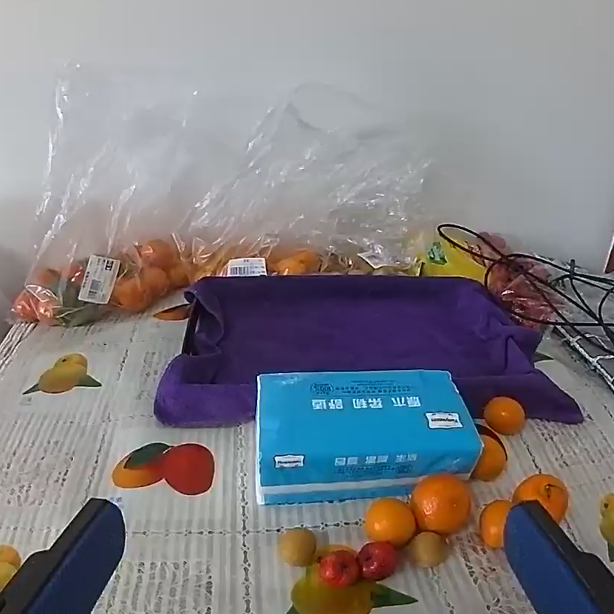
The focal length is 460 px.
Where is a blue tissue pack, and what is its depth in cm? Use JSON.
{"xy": [337, 435], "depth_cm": 29.6}
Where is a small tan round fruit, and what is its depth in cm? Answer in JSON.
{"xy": [295, 545], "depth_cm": 27.2}
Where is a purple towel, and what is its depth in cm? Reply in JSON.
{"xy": [250, 325], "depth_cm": 49.9}
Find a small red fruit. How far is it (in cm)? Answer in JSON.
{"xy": [378, 555], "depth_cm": 26.4}
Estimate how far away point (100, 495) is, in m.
0.31
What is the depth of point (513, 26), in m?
0.46
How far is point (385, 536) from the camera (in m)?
0.28
